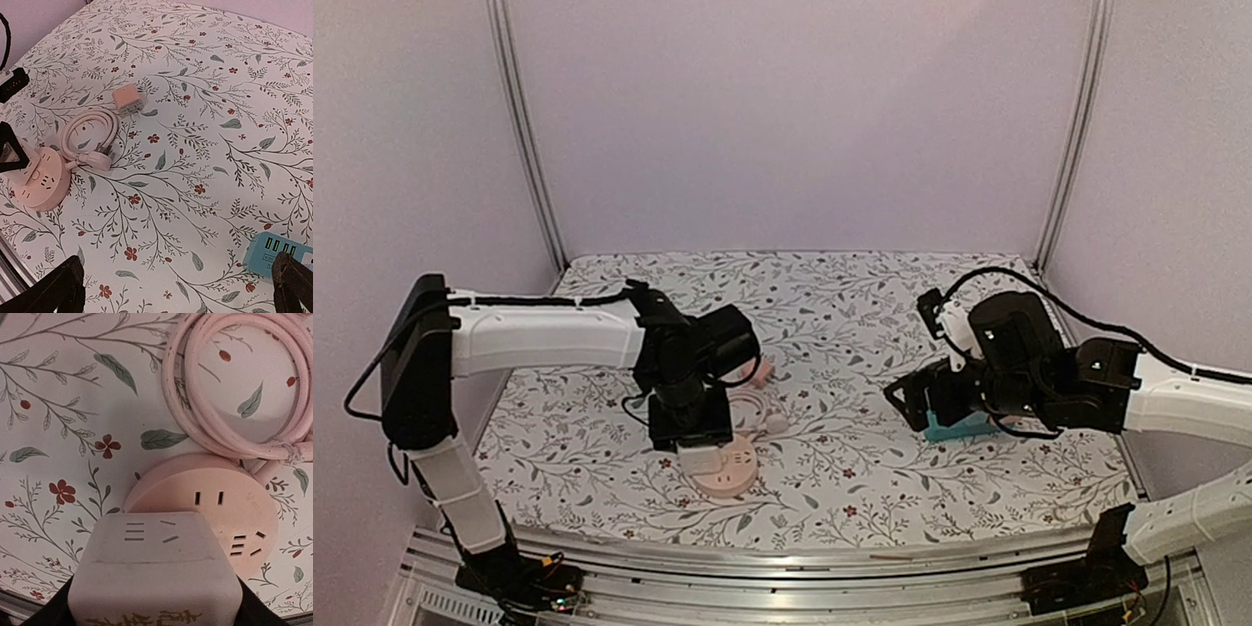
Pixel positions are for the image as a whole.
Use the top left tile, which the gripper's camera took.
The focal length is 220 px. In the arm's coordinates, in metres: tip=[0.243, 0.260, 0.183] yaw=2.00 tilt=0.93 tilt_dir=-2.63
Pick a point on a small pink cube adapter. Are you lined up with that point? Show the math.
Small pink cube adapter: pixel (127, 99)
Going straight down, the gripper lands at: (193, 267)
Gap right in the image ≈ -0.090 m
Gap up in the image ≈ 0.245 m
Image right, in the arm's axes = (cos(yaw), sin(yaw)) = (cos(2.00), sin(2.00)) = (-0.416, 0.909)
Image up, in the arm's axes = (-sin(yaw), cos(yaw)) = (-0.909, -0.416)
Move = gap right × image right + gap up × image up = -0.090 × (-0.416, 0.909) + 0.245 × (-0.909, -0.416) = (-0.185, -0.184) m
Target = tip + move = (0.243, 0.260) + (-0.185, -0.184) = (0.058, 0.076) m
Distance to move = √((-0.185)² + (-0.184)²) = 0.261 m
Lined up (within 0.02 m)? 0.261 ≥ 0.02, so no
